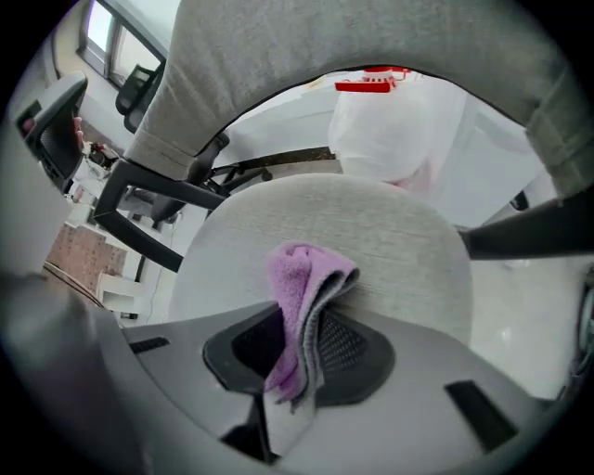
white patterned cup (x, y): no white patterned cup visible
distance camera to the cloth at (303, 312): 89 mm
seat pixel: (371, 231)
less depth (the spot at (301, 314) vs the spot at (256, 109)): the spot at (301, 314)
